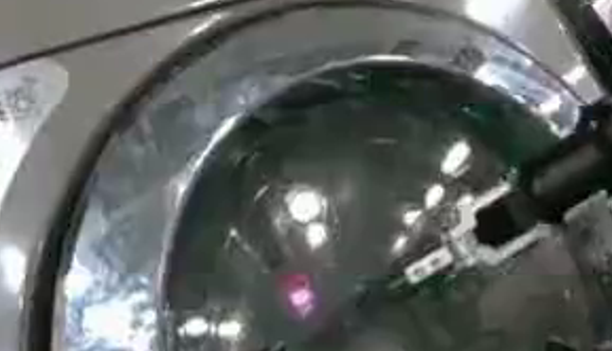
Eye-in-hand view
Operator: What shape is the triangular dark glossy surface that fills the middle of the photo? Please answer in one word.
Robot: Round.
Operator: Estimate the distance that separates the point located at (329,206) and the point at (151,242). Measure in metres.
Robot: 0.149
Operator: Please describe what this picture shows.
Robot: The picture shows a blurry close view of a dark, glossy round surface within a shiny pale rim, with bright light reflections, a pinkish spot and part of a black and metallic mechanism at the right.
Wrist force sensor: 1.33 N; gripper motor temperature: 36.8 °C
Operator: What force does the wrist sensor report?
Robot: 1.33 N.
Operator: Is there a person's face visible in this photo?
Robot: No, there is no person's face visible in the photo.
